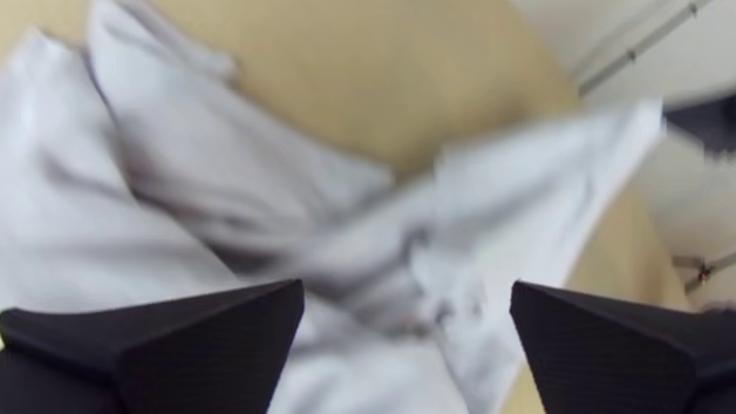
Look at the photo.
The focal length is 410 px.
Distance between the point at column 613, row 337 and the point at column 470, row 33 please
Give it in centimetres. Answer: about 50 cm
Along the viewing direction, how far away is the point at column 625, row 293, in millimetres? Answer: about 423 mm
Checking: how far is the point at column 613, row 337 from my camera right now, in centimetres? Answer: about 6 cm
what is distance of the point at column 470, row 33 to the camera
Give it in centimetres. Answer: about 49 cm
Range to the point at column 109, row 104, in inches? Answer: about 8 in
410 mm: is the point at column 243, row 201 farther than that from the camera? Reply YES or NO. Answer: NO
